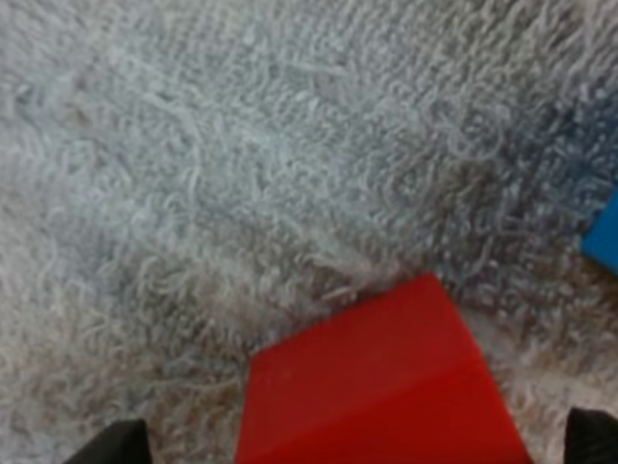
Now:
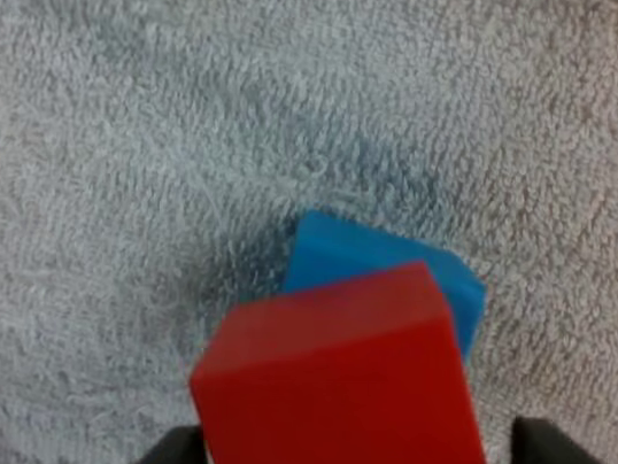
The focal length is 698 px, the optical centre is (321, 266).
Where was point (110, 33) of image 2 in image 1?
out of view
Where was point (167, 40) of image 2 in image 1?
out of view
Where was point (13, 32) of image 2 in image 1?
out of view
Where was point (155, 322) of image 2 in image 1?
[445, 179]
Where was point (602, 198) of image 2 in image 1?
out of view
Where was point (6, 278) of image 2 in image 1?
[261, 72]
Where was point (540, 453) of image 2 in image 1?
on the gripper
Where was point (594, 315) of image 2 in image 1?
out of view
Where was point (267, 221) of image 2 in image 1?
out of view
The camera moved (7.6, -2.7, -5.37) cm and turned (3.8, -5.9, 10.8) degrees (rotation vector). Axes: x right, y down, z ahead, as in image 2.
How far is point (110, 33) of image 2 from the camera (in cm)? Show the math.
In image 1: out of view, so can't triangulate
Estimated depth ~ 16.1 cm
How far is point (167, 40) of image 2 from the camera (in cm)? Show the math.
In image 1: out of view, so can't triangulate
Estimated depth ~ 16.2 cm
